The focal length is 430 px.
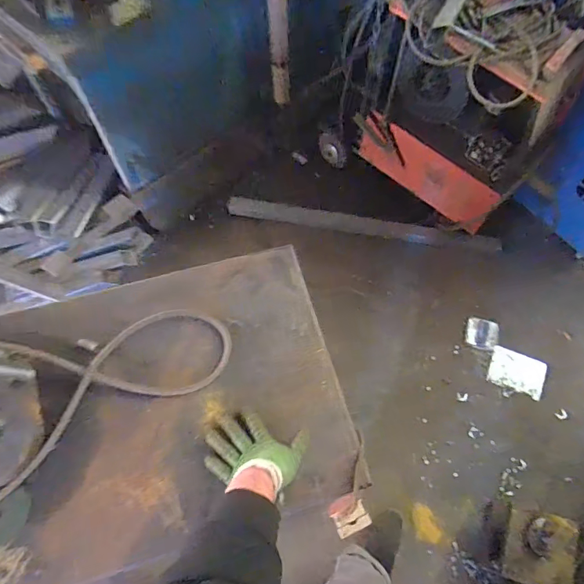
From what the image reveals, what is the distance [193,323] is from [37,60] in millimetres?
867

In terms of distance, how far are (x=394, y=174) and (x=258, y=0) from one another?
698 millimetres

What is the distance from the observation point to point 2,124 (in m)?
1.490

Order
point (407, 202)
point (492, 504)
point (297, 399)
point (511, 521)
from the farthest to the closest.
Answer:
point (407, 202) → point (492, 504) → point (511, 521) → point (297, 399)

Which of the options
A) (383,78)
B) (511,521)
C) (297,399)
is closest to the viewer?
(297,399)

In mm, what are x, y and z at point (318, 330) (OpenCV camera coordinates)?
(52, 76, 793)

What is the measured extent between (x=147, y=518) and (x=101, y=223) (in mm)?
1101

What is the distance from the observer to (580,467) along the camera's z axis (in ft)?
4.180

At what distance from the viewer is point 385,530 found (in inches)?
48.18

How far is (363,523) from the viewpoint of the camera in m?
0.725

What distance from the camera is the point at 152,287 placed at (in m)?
0.806

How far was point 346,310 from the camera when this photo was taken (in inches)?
58.61

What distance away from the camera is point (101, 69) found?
125.0 cm

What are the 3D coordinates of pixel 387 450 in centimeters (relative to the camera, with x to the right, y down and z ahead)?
(31.1, 51.7, 131.5)

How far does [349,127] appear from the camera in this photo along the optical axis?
5.377 ft

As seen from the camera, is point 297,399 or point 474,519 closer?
point 297,399

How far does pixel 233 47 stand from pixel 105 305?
106.4cm

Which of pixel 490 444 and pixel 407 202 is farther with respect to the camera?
pixel 407 202

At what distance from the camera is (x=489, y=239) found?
161.5 centimetres

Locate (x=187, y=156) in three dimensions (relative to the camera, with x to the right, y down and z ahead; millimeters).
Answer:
(-358, -460, 1550)

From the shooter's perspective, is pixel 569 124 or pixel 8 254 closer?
pixel 569 124

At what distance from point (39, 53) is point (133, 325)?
32.13 inches

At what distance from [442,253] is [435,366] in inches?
17.45
